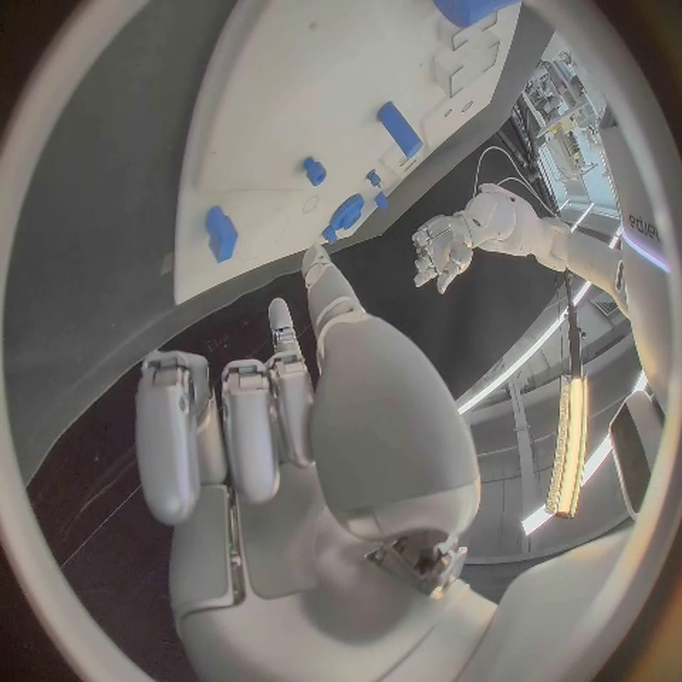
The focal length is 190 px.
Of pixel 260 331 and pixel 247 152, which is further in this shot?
pixel 260 331

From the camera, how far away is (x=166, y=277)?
11.8cm

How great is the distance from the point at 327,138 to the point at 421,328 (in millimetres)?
1171

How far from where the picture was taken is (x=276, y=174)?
0.349 feet

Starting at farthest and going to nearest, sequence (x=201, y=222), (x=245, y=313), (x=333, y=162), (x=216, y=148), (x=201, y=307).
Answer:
(x=245, y=313) → (x=201, y=307) → (x=333, y=162) → (x=201, y=222) → (x=216, y=148)

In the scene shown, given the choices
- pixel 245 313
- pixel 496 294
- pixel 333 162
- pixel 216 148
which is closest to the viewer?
pixel 216 148

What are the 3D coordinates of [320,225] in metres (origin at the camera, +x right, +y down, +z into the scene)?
(-0.022, -0.138, 0.267)

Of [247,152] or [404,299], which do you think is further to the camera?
[404,299]

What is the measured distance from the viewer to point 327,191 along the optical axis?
195mm

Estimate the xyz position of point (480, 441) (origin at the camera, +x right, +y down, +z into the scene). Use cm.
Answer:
(193.9, 107.5, 198.6)

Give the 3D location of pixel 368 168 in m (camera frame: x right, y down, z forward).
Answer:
(0.043, -0.177, 0.206)

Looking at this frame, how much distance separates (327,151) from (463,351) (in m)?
1.334

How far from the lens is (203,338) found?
0.586 metres

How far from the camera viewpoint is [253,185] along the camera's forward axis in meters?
0.101

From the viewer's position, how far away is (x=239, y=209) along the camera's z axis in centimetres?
12.3

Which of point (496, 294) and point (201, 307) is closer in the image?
point (201, 307)

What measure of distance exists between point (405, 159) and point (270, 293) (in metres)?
0.657

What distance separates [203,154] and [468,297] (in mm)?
1314

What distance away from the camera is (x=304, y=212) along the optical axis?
0.661 ft

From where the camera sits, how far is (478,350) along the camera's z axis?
1093mm

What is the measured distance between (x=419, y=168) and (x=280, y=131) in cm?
37.4

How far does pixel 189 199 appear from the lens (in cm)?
8.0

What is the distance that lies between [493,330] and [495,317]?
72 mm
